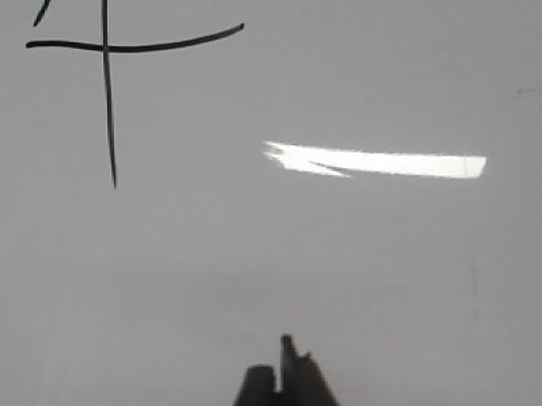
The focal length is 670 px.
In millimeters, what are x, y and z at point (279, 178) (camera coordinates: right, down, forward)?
(4, -12, 341)

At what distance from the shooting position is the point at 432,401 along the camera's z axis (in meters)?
0.335

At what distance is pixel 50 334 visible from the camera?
0.351 meters

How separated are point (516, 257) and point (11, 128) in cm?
26.6

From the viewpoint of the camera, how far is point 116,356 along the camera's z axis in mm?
348

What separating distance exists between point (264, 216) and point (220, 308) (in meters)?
0.053

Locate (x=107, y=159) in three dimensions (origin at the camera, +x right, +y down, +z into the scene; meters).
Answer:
(-0.085, -0.022, 0.349)

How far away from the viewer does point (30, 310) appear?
352 mm

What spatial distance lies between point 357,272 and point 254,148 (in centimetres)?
8.2

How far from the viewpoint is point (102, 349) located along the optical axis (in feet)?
1.145

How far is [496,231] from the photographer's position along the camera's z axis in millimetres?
332

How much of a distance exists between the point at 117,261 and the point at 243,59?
12.3 centimetres

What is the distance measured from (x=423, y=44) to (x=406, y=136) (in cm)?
4.6

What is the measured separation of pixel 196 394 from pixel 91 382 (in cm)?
5.6

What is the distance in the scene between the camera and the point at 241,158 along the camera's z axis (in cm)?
34.3

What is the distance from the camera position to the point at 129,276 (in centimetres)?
34.8

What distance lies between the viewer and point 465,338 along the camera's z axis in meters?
0.333

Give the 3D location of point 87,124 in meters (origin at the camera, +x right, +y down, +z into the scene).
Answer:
(-0.095, -0.041, 0.350)
